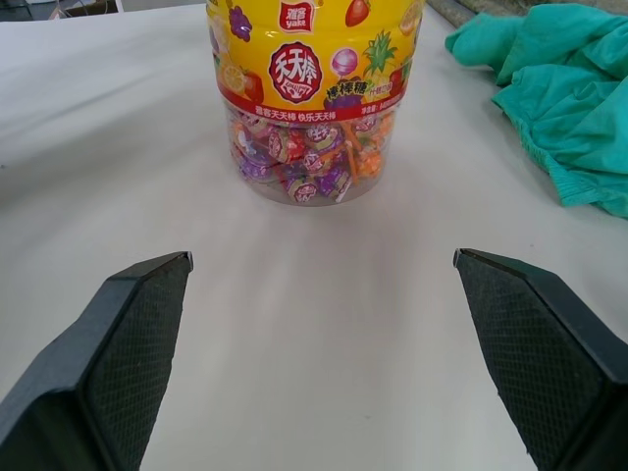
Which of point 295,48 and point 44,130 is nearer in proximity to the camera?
point 295,48

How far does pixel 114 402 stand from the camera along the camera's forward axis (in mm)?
62

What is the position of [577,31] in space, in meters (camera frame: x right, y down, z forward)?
(0.249, -0.188, 0.350)

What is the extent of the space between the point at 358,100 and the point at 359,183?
0.075 metres

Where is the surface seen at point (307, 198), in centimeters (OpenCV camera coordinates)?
(0.0, -2.9, 29.8)

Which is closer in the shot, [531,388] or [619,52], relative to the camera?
[531,388]

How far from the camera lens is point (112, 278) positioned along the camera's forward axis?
7.6 centimetres

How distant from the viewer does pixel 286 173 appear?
28.3 cm

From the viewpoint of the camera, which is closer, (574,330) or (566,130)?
(574,330)

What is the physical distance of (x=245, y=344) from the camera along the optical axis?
215 mm

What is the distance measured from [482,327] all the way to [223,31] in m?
0.215

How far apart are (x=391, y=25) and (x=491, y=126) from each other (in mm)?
223

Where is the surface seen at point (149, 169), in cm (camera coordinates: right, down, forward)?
(-13.1, -5.6, 32.0)

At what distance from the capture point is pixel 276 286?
9.77 inches

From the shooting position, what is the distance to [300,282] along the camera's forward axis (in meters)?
0.252

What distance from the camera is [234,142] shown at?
0.292 m

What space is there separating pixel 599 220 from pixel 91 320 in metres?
0.367

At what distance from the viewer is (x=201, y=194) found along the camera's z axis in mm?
306

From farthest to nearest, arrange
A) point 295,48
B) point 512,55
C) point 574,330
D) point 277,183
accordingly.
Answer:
1. point 512,55
2. point 277,183
3. point 295,48
4. point 574,330

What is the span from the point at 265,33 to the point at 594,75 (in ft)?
1.031

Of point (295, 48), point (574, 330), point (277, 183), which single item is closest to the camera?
point (574, 330)

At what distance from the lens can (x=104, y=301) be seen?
0.225 ft

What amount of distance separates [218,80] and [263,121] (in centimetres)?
4.4
